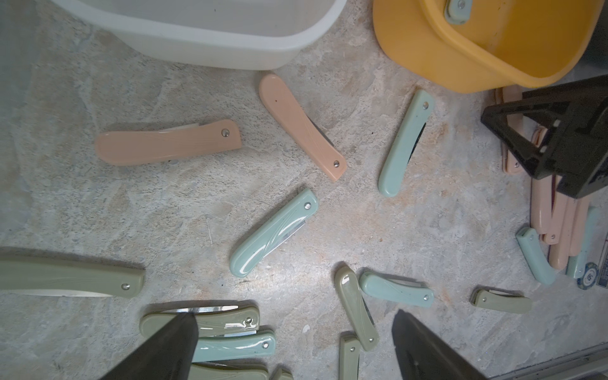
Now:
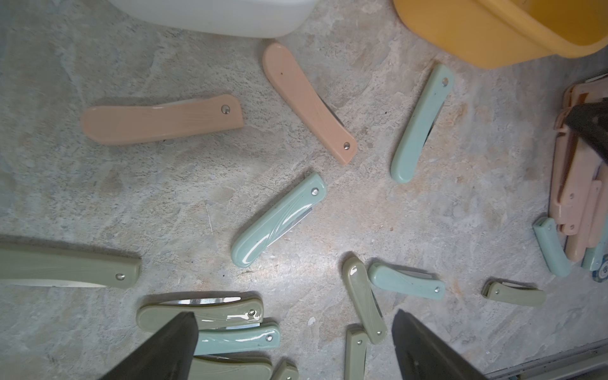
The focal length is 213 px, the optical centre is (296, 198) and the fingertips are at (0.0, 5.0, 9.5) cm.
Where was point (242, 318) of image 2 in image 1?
[239, 326]
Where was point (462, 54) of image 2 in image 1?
[440, 81]
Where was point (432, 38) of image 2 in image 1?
[412, 68]
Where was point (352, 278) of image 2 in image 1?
[344, 286]
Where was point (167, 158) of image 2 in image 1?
[171, 176]
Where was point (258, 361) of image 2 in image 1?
[254, 368]
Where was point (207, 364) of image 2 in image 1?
[206, 370]
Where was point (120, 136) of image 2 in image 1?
[129, 159]
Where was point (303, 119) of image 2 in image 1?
[296, 140]
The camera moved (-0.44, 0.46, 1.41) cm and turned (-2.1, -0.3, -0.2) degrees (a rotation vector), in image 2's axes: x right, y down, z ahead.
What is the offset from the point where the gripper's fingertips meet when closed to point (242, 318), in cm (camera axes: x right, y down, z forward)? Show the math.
Same point in image 1: (239, 326)
Lens distortion: small
With the camera's turn undone = (239, 326) rotated by (2.1, 0.3, 0.2) degrees = (241, 315)
Parallax in y = 315 - 318 = -3 px, too small to triangulate
Depth ≈ 18.2 cm
Right of the camera ≈ -4.6 cm
Down from the camera ≈ 9.6 cm
Offset = (right, down, depth) - fingertips = (-4.6, 9.6, 18.2) - (0.0, 5.0, 9.5) = (-4.6, 4.6, 8.7) cm
Between the fingers? no
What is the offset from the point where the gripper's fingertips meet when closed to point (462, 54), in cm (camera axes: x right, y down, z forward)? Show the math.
Same point in image 1: (440, 81)
Lens distortion: small
With the camera's turn undone = (440, 81) rotated by (2.1, 0.3, 0.2) degrees = (445, 71)
Parallax in x = 445 - 462 = -17 px
Pixels from centre = 445 - 296 = 149 px
Depth = (focal length × move right - pixels from centre × move ahead) / parallax = (213 × (-0.44) - 149 × 1.41) / (-17) = (-93.72 - 210.09) / (-17) = -303.81 / (-17) = 17.9 cm
Right of the camera ≈ 13.9 cm
Down from the camera ≈ -11.4 cm
Offset = (right, down, depth) - fingertips = (13.9, -11.4, 17.9) - (0.0, 5.0, 9.5) = (13.9, -16.4, 8.4) cm
Between the fingers? no
